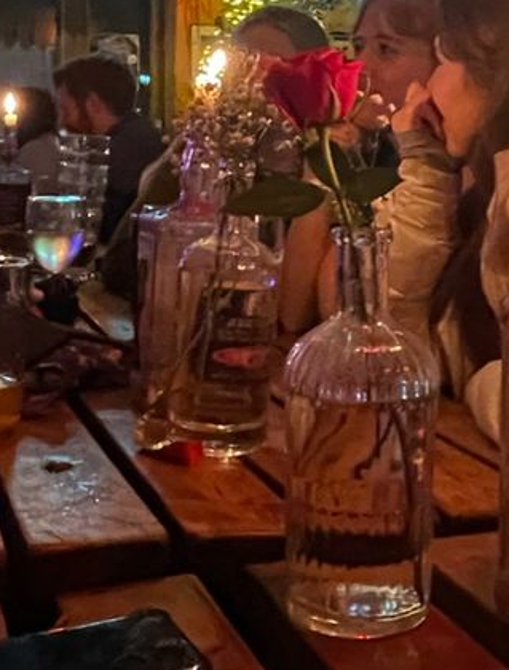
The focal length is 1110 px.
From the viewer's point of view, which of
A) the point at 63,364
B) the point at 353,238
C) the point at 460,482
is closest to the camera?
the point at 353,238

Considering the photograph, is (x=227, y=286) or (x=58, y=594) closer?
(x=58, y=594)

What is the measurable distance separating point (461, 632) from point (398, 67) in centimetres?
95

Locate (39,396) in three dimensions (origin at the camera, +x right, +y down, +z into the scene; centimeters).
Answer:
(-21, 6, 114)

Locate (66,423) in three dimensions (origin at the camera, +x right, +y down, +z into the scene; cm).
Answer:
(-18, 8, 110)

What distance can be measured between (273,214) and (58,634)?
0.28 metres

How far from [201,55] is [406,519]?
0.51 meters

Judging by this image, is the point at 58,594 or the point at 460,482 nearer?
the point at 58,594

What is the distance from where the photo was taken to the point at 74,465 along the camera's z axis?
96 centimetres

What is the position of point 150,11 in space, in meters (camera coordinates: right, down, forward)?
(-0.10, -0.30, 1.01)

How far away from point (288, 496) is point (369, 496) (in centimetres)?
6

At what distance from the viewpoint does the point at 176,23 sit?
101cm

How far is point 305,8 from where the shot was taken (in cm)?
102

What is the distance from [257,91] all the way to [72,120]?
0.56 ft

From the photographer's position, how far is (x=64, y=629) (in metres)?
0.68

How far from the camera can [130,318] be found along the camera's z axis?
1495 millimetres

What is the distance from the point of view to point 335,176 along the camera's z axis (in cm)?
70

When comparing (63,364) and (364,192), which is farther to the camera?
(63,364)

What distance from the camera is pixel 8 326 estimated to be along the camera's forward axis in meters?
1.05

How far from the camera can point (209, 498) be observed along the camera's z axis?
2.86 ft

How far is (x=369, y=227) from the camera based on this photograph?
2.29 feet

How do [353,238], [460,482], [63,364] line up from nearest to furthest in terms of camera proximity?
[353,238] < [460,482] < [63,364]

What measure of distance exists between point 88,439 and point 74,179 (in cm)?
24
